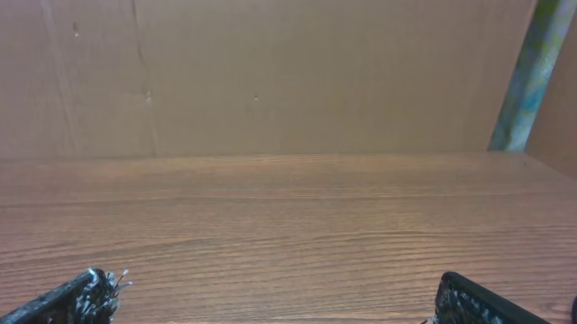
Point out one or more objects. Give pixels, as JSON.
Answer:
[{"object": "short black cord", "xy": [576, 311]}]

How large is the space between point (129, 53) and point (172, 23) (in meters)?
0.091

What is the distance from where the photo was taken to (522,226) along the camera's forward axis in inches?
17.29

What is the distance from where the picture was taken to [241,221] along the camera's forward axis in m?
0.435

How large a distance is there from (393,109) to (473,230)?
0.917ft

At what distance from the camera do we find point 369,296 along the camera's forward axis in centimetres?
32.6

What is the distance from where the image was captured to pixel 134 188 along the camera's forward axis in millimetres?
508

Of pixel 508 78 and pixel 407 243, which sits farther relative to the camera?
pixel 508 78

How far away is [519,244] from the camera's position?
1.331ft

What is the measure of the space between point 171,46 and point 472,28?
0.523 metres

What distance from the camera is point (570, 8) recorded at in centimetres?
57.0

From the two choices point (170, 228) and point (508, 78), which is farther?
point (508, 78)

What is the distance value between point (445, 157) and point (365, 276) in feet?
1.289

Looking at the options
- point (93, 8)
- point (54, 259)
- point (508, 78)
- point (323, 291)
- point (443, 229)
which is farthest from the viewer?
point (508, 78)

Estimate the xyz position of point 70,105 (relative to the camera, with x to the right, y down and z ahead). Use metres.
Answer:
(-0.389, -0.102, 0.571)

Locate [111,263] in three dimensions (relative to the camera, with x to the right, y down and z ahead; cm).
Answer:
(-19.9, 11.4, 35.7)

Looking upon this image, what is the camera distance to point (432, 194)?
0.512 metres

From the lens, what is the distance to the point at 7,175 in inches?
21.30
